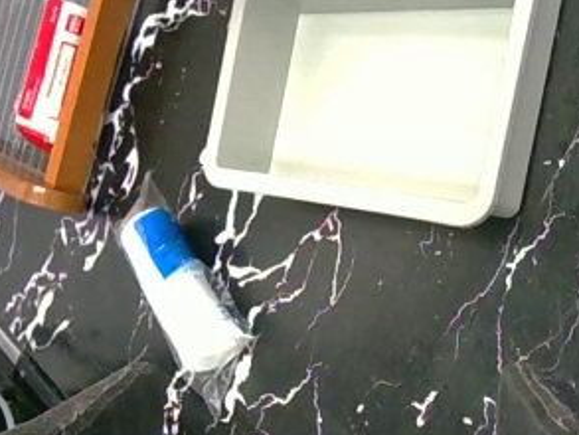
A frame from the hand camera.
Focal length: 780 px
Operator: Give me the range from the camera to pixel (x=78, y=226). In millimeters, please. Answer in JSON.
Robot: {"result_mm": 471}
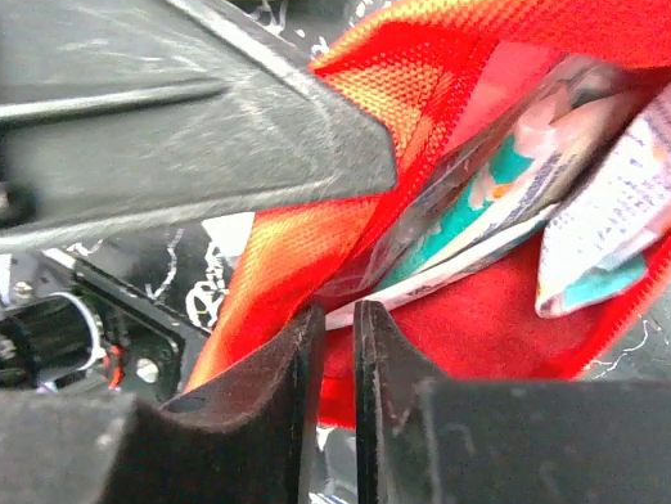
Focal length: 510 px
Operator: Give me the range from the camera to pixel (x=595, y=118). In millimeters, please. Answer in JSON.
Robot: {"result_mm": 112}
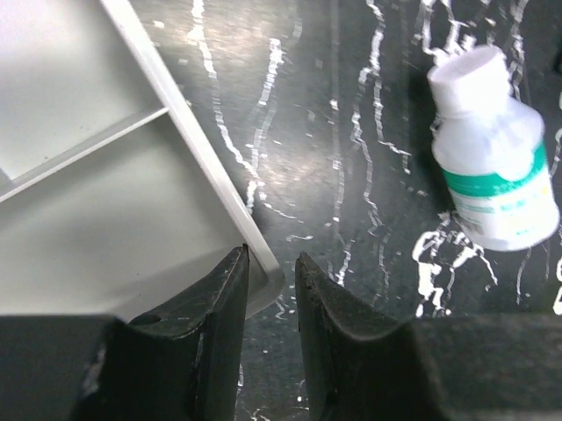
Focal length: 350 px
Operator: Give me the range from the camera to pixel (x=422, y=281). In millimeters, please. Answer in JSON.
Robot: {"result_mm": 223}
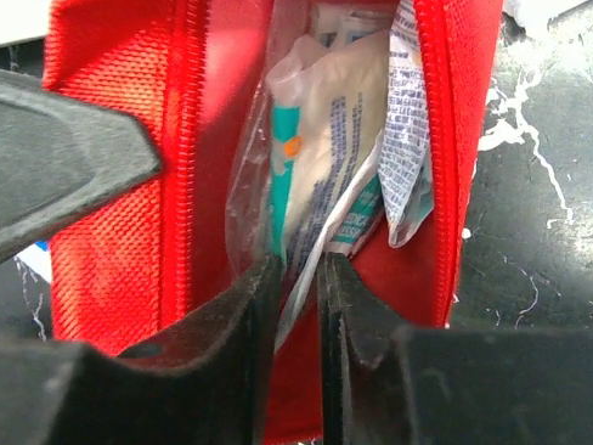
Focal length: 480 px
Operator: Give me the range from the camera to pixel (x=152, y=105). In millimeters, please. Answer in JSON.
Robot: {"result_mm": 94}
